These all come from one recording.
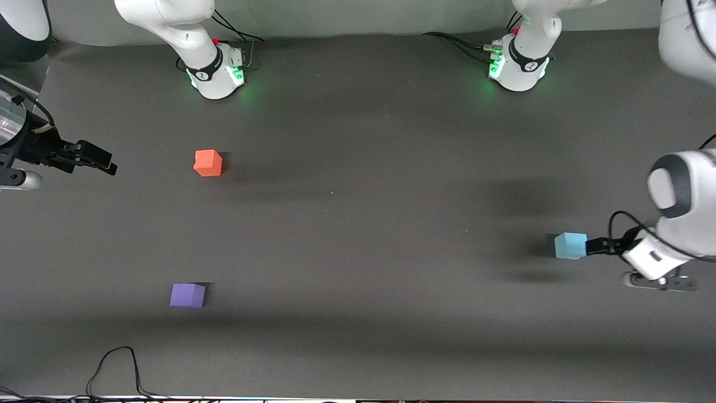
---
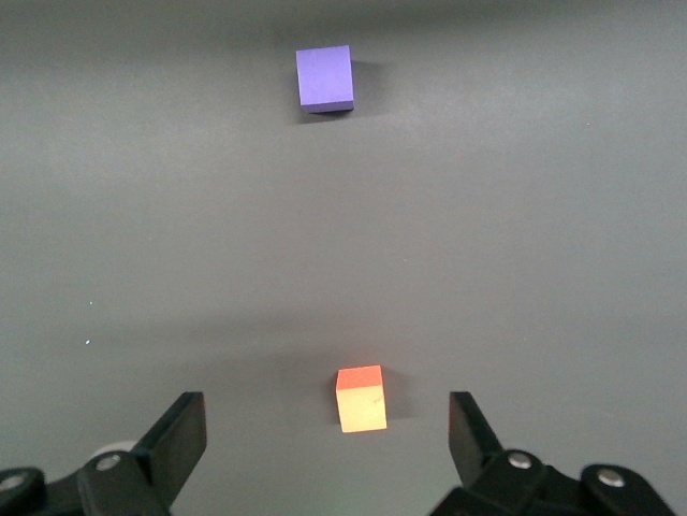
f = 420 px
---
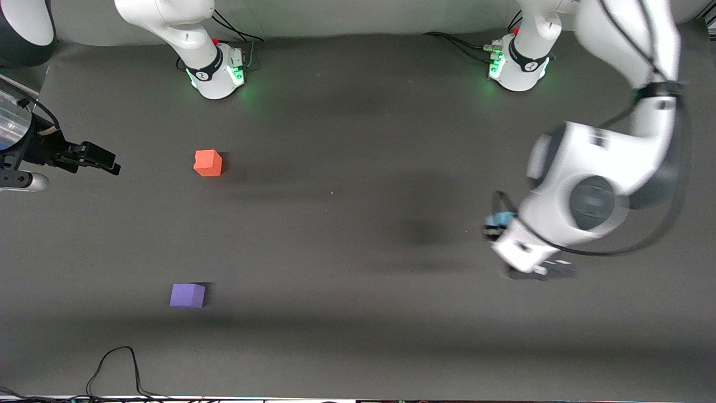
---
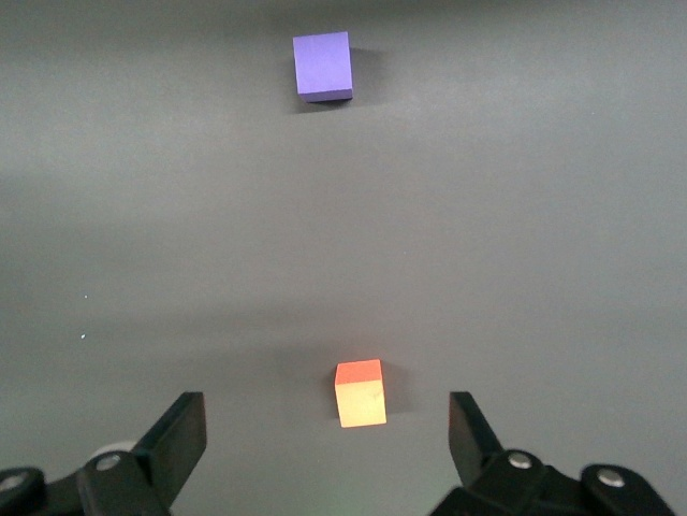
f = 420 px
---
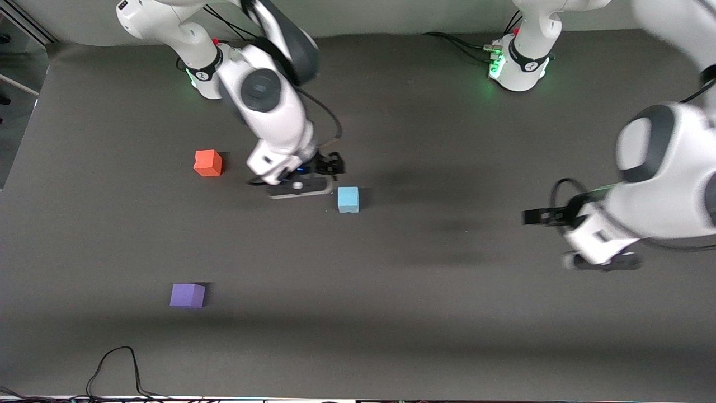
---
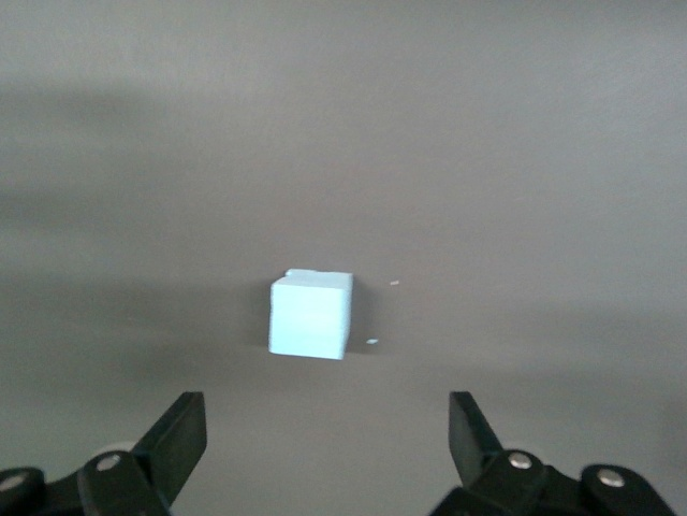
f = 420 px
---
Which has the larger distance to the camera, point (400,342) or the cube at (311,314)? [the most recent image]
point (400,342)
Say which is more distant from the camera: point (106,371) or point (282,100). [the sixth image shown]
point (106,371)
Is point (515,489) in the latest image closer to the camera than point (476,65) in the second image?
yes
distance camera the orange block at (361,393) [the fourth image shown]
53.4 cm
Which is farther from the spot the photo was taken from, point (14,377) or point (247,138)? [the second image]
point (14,377)
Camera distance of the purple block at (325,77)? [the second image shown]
47.1 cm
